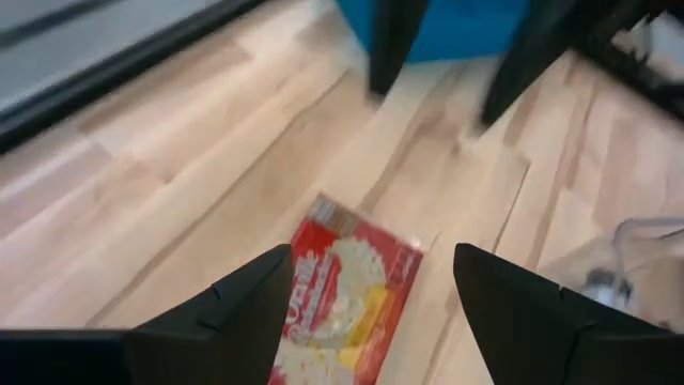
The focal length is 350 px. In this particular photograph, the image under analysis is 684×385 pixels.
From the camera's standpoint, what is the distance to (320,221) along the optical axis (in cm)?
29.6

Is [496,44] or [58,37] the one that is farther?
[496,44]

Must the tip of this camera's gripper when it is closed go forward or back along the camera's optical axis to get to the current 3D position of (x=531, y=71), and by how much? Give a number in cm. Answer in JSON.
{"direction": "forward", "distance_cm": 2.4}

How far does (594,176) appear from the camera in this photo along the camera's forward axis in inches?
16.57

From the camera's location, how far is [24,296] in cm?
21.9

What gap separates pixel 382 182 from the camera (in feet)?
1.092

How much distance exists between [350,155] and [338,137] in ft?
0.075

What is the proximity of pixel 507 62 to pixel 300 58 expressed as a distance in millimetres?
285

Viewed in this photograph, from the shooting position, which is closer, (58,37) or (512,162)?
(58,37)

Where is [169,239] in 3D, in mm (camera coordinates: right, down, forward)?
(-132, 32, 258)

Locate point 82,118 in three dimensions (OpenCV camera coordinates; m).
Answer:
(-0.216, -0.064, 0.282)

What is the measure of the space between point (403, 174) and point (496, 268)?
0.262 metres

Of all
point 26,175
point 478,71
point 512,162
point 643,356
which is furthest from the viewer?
point 478,71

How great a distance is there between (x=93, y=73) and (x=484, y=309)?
0.344m

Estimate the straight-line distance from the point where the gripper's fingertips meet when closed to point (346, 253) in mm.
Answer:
183

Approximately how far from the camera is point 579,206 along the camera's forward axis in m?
0.390

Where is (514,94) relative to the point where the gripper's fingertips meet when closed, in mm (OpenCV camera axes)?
(58, -60, 29)

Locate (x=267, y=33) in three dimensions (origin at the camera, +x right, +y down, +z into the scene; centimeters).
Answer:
(-8.6, -18.0, 38.3)

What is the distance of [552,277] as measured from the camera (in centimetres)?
33.5

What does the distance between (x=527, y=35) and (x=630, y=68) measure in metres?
0.556

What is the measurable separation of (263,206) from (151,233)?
8.5 centimetres

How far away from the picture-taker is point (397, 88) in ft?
1.305

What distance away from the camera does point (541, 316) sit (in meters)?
0.067

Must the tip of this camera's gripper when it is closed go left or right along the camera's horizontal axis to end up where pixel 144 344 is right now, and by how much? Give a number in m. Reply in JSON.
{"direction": "left", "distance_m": 0.033}

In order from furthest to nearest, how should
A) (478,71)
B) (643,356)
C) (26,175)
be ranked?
(478,71) → (26,175) → (643,356)

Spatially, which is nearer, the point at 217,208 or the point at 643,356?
the point at 643,356

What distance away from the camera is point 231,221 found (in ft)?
0.909
